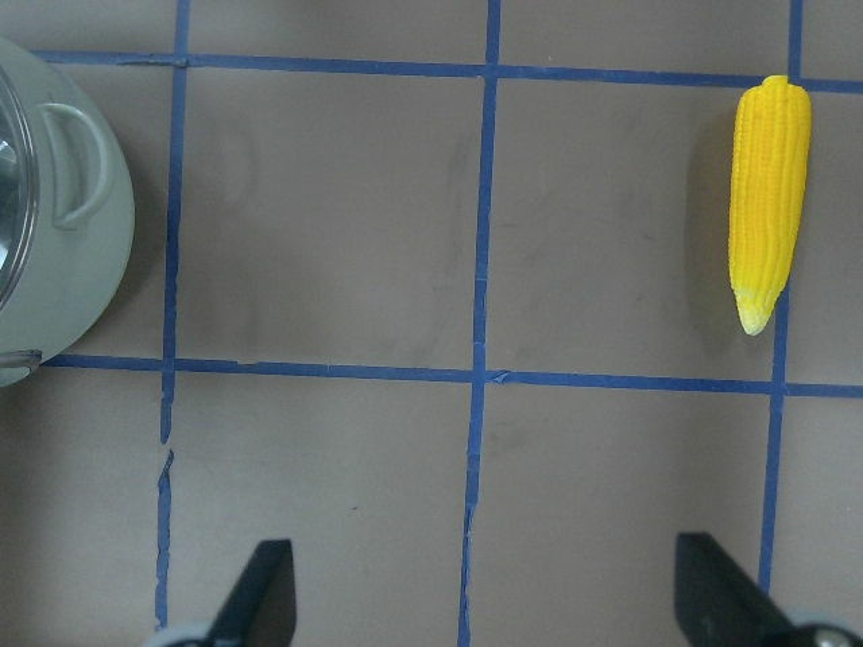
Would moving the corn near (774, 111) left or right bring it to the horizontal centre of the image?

left

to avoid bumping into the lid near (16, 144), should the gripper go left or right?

right

